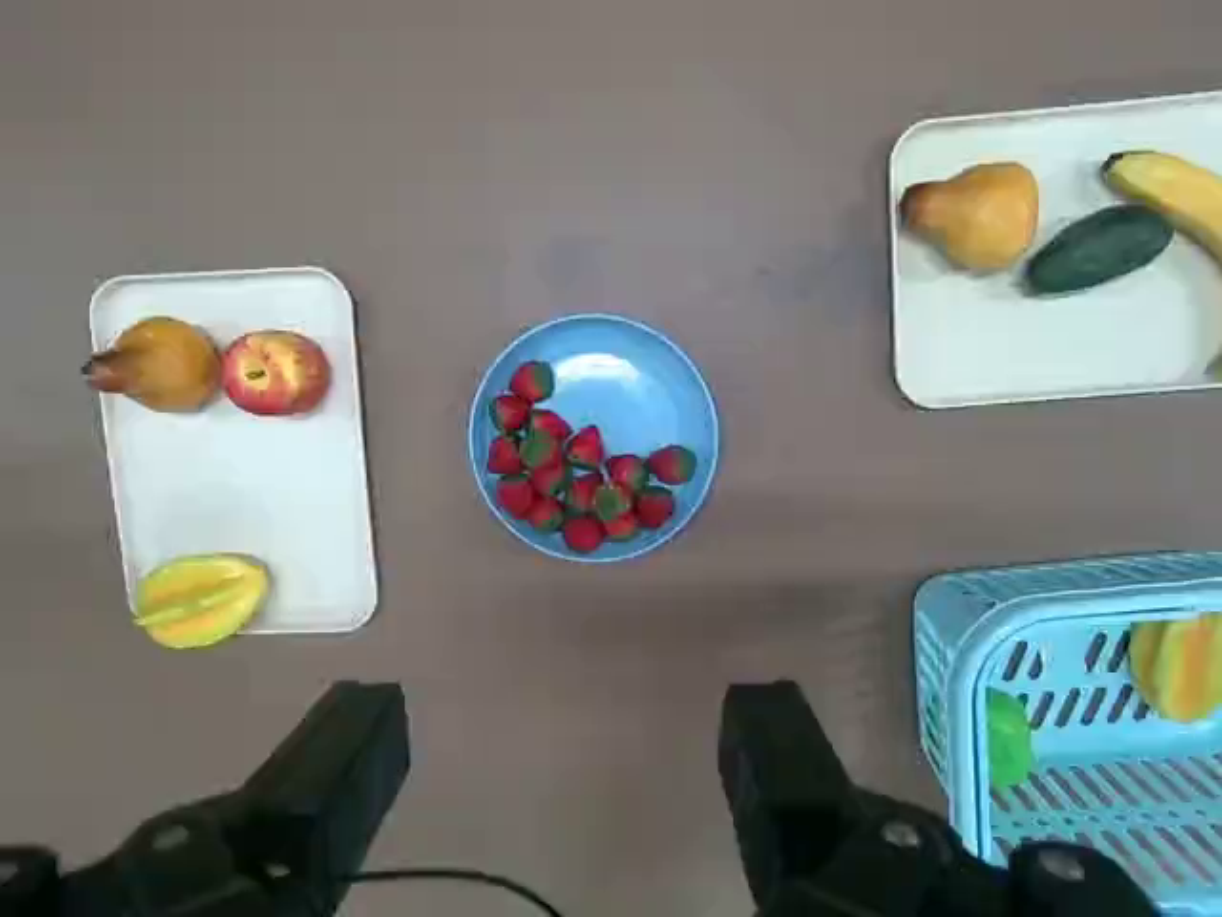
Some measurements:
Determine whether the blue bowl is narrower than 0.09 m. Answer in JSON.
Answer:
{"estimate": false}
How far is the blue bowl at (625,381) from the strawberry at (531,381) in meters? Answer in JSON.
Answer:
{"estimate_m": 0.077}
